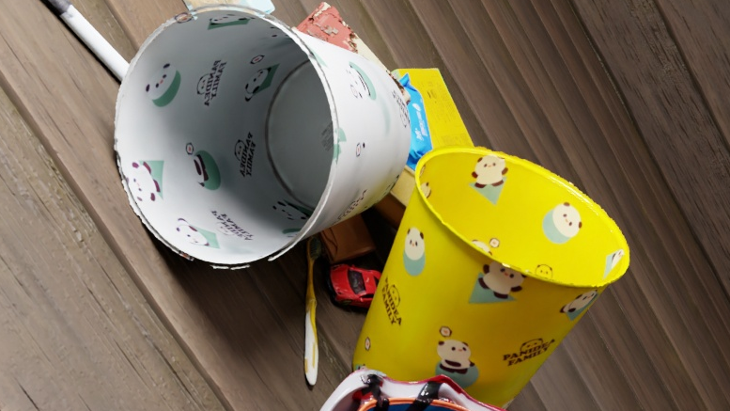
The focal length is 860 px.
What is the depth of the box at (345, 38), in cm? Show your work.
Edges: (300, 22), (410, 97)
Physical size ≈ 17.2 cm
Size in pixels = √((410 − 300)² + (97 − 22)²) = 133 px
Distance from the camera = focal length × physical size / size in pixels = 860 × 17.2 / 133 = 111.2 cm
